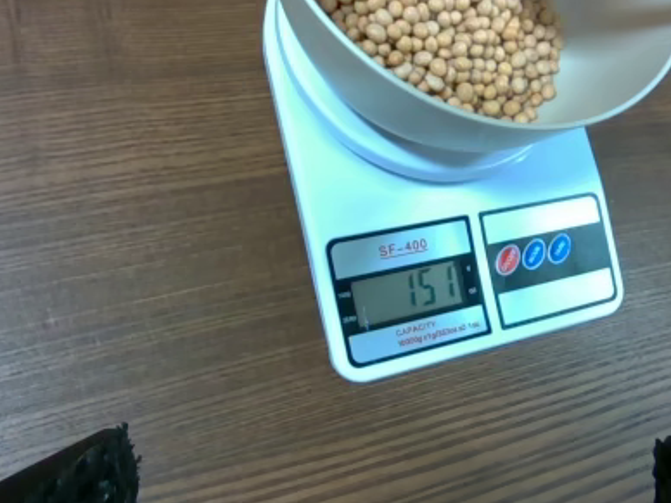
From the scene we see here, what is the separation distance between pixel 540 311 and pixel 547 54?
0.12 metres

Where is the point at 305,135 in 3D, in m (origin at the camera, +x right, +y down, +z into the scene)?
(-0.012, -0.050, 0.247)

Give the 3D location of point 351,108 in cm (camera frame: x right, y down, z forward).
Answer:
(0.7, -5.9, 23.4)

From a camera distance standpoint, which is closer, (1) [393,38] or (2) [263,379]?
(1) [393,38]

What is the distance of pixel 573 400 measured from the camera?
10.48 inches

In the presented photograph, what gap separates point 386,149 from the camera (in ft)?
0.78

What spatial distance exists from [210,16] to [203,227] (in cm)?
10.4

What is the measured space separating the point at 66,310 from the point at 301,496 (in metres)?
0.12

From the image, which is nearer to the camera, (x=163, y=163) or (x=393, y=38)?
(x=393, y=38)

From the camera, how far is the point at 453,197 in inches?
9.98

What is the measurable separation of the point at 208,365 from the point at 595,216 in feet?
0.64

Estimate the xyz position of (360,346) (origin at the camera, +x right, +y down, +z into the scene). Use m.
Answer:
(0.011, 0.040, 0.239)

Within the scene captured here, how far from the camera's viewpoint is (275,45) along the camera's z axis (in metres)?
0.26

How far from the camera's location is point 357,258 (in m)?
0.24

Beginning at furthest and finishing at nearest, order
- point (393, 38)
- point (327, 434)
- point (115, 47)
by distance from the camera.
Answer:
point (115, 47) > point (327, 434) > point (393, 38)

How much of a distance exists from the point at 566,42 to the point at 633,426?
19.5cm

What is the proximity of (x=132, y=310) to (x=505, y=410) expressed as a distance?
173mm

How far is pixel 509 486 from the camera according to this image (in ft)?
0.83

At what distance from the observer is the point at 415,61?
0.744 feet

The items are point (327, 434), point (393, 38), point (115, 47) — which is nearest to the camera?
point (393, 38)

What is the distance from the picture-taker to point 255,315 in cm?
25.1

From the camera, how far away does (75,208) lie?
0.25 m
